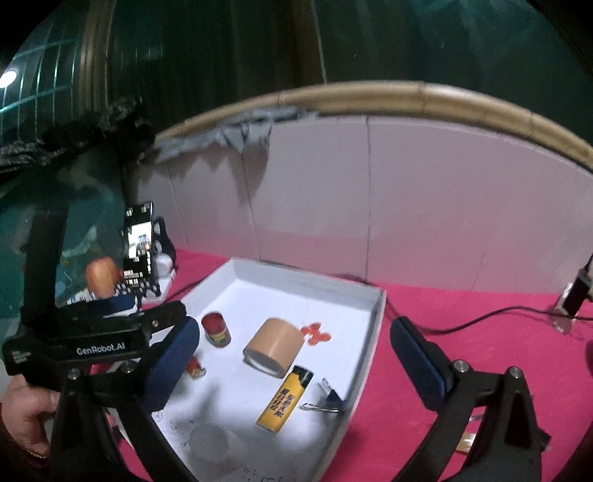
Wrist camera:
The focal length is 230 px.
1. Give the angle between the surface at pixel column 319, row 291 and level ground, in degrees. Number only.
78
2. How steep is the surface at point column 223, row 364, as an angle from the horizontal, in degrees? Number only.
1
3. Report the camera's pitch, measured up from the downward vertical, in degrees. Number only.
62
